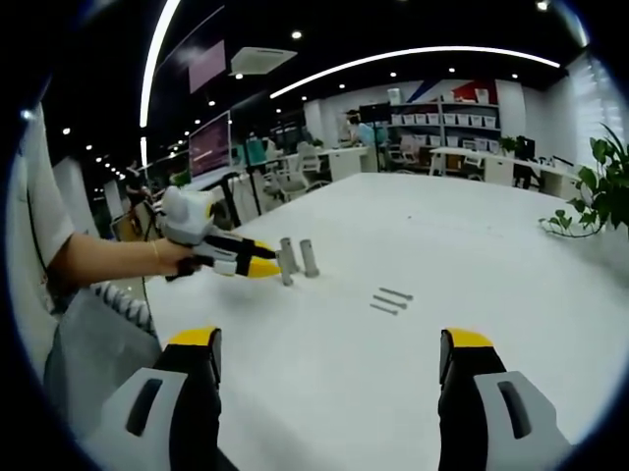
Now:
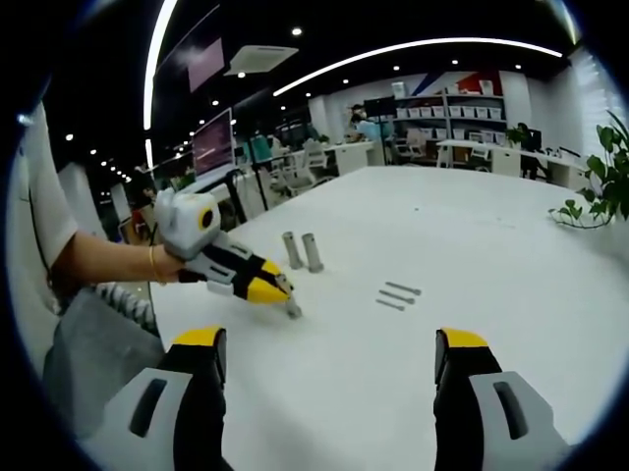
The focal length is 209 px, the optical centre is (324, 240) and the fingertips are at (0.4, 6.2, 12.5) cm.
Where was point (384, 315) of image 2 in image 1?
[378, 320]
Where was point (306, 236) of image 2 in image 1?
[303, 242]
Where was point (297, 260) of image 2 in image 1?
[293, 265]
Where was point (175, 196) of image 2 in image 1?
[181, 191]
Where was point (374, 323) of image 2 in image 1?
[369, 326]
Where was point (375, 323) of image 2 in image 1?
[370, 326]
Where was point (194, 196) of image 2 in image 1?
[198, 192]
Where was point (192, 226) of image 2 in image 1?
[200, 215]
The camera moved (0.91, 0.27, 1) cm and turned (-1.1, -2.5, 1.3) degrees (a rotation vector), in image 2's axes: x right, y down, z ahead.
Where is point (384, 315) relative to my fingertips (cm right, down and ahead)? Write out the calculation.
Match in image 1: (378, 320)
Lens distortion: small
Without the rotation = (378, 320) rotated by (1.1, 2.5, -1.3) degrees = (389, 315)
Shift in x = 389 - 384 = 5 px, too small to triangulate
Depth ≈ 23.7 cm
Right of the camera ≈ 7.4 cm
Down from the camera ≈ 9.3 cm
Offset = (right, down, depth) - fingertips = (7.4, 9.3, 23.7) - (0.4, 6.2, 12.5) = (7.0, 3.1, 11.2) cm
Is that point where the fingertips would close? no
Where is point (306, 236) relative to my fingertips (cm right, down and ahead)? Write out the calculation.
Match in image 1: (303, 242)
Lens distortion: small
Without the rotation = (303, 242) rotated by (1.1, 2.5, -1.3) degrees = (312, 238)
Shift in x = 312 - 306 = 6 px, too small to triangulate
Depth ≈ 32.7 cm
Right of the camera = (x - centre x) * depth / focal length = (306 - 324) * 32.7 / 209 = -2.8 cm
Down from the camera = (y - centre y) * depth / focal length = (236 - 240) * 32.7 / 209 = -0.6 cm
Offset = (right, down, depth) - fingertips = (-2.8, -0.6, 32.7) - (0.4, 6.2, 12.5) = (-3.2, -6.8, 20.2) cm
Is that point where the fingertips would close? no
